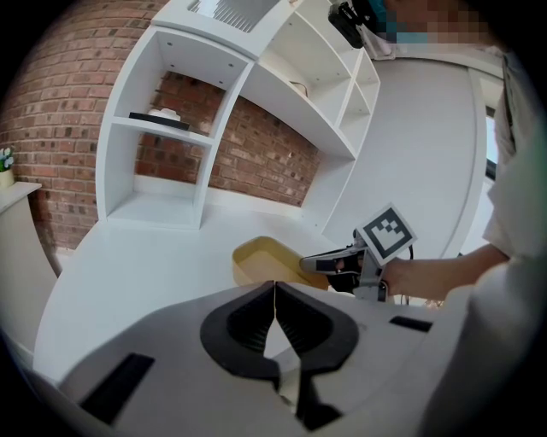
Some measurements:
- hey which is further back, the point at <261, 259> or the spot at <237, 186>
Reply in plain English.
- For the point at <261, 259> versus the spot at <237, 186>, the deeper object is the spot at <237, 186>.
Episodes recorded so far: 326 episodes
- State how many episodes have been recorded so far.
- So far, 326 episodes have been recorded.
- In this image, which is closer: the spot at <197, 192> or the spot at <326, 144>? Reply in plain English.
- Depth-wise, of the spot at <197, 192> and the spot at <326, 144>, the nearer is the spot at <197, 192>.
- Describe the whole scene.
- A white desk with white shelving stands against a brick wall, and an open yellow container sits on the desk. A person on the right reaches in with a hand-held device that has a black and white square marker on it. The black jaws of a gripper are in the foreground.
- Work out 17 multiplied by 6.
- 17 multiplied by 6 is 102.
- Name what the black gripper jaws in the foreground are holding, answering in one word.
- Nothing
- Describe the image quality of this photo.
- The photo is brightly lit but somewhat soft, with fisheye distortion and dark corners.
